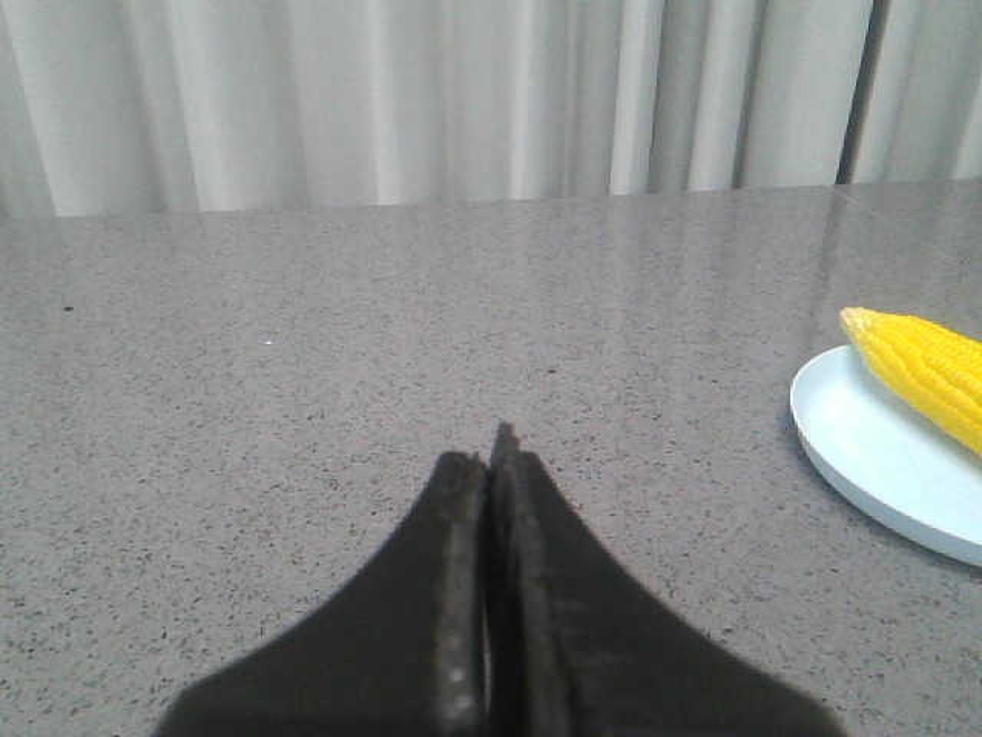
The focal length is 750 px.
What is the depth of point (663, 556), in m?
0.33
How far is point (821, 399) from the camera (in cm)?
42.1
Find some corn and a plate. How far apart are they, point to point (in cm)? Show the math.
Corn: pixel (922, 360), depth ≈ 39.2 cm
Plate: pixel (884, 456), depth ≈ 38.5 cm
Difference in the image plane ≈ 5.4 cm
Depth difference = 39.2 − 38.5 = 0.7 cm
Straight-line distance = √(difference in the image plane² + depth difference²) = √(5.4² + 0.7²) = 5.4 cm
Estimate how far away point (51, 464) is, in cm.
39.0
